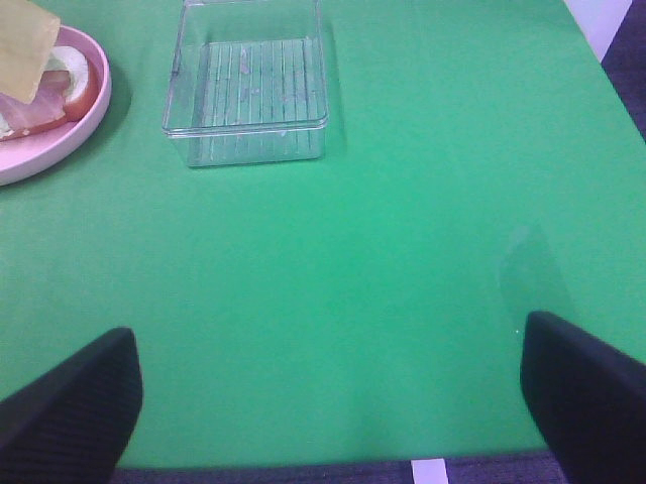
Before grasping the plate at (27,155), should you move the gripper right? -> No
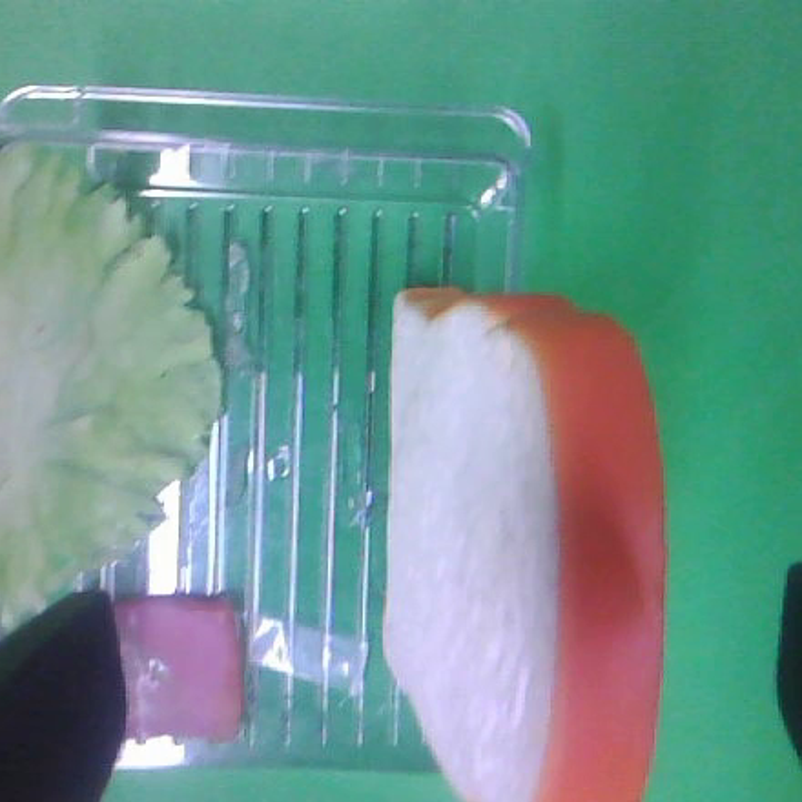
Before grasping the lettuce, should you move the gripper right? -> No
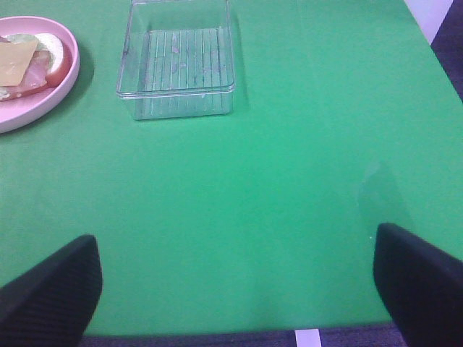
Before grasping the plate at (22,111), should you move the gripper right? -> No
